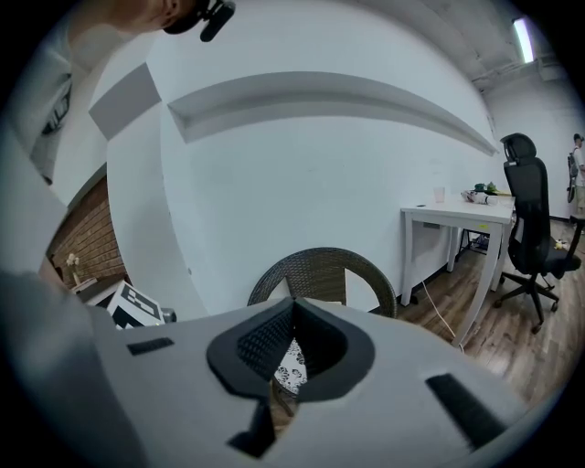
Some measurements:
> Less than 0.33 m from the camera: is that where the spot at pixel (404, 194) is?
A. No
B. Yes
A.
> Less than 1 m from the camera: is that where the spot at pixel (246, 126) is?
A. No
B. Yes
B.
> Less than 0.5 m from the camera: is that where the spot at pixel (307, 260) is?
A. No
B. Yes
A.
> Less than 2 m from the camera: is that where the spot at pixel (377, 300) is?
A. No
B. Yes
B.
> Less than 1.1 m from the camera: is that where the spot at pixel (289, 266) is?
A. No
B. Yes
B.
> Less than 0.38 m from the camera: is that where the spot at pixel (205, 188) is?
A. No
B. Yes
A.
